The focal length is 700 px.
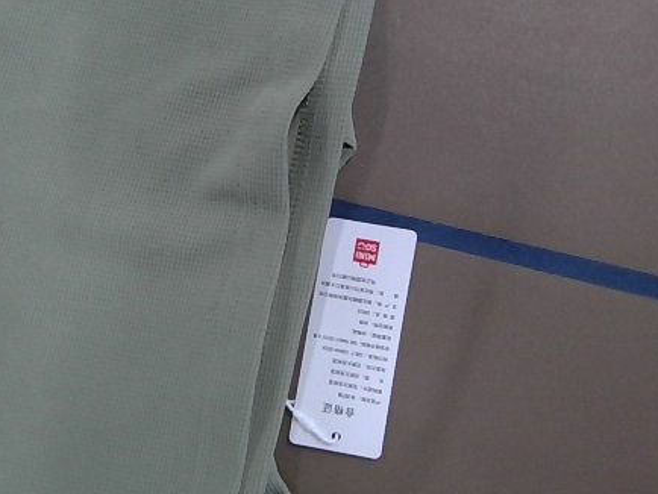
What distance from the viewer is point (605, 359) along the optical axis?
1.008 ft

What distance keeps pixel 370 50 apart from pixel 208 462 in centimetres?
19.5

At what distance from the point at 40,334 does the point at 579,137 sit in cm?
25.3

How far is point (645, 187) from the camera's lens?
12.25 inches

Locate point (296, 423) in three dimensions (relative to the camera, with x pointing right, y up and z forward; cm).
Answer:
(-1.4, -7.7, 30.7)

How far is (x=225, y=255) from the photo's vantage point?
30.7cm

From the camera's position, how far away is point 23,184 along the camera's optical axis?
1.015ft

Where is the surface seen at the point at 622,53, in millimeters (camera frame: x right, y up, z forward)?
(128, 84, 315)

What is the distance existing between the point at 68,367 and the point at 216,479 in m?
0.081

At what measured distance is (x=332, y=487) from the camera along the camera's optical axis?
30.6 centimetres

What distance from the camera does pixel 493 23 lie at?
0.315 metres

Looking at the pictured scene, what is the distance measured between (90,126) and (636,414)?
269 millimetres

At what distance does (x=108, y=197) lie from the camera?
0.308 m

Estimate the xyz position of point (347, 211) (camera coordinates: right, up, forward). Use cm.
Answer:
(0.8, 1.6, 31.1)

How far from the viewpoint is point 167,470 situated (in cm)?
30.1

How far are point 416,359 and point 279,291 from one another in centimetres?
6.6

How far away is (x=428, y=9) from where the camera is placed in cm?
31.6

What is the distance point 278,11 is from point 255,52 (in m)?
0.021
